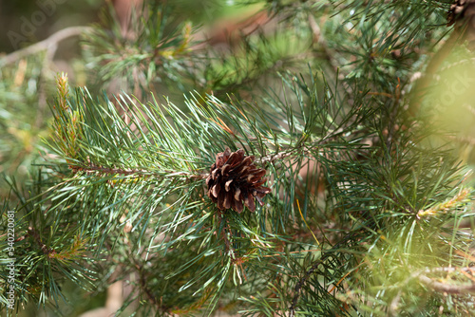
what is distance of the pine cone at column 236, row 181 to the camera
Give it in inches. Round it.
About 13 in

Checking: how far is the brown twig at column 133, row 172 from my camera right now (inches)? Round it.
About 13 in

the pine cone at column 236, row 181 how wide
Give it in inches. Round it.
About 2 in

